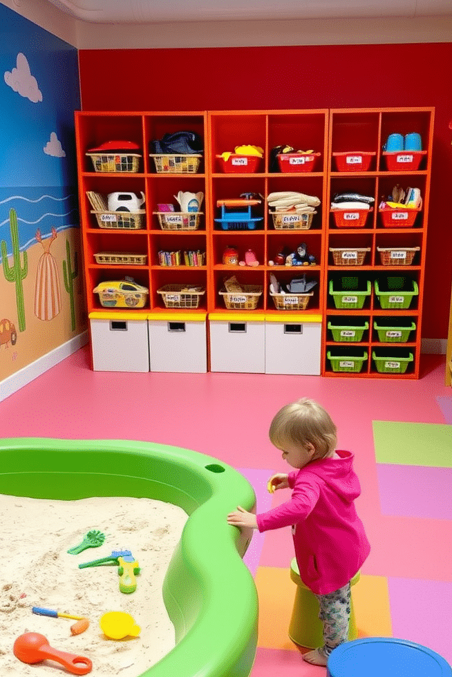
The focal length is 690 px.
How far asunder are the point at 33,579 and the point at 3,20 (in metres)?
4.60

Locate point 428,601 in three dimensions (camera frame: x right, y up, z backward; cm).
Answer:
(80, -105, -272)

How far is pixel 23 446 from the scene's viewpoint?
2748mm

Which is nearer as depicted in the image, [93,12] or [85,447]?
[85,447]

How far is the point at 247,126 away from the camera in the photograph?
658 cm

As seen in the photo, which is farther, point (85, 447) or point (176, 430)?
point (176, 430)

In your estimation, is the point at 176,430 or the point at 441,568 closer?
the point at 441,568

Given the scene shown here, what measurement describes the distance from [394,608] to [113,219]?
4522 mm

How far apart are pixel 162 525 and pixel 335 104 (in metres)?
5.09

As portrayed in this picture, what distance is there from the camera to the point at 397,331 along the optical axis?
599cm

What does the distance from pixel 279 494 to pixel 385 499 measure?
1.83 ft

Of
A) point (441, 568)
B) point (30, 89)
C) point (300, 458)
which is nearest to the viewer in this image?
point (300, 458)

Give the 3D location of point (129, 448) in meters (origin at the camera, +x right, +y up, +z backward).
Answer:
(-0.37, -0.43, -2.68)

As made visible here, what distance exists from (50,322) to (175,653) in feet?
16.8

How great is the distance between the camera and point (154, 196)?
679 cm

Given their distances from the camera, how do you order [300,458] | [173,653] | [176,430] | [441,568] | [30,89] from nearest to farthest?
[173,653] → [300,458] → [441,568] → [176,430] → [30,89]

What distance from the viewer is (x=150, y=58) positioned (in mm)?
6632

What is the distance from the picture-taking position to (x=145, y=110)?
662 cm

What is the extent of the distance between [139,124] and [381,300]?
285 cm

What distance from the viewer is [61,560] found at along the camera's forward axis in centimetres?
223

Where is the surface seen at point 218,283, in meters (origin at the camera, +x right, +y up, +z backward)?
(-0.07, 0.52, -6.67)

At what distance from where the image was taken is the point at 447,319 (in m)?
6.74

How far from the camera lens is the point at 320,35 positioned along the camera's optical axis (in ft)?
20.9
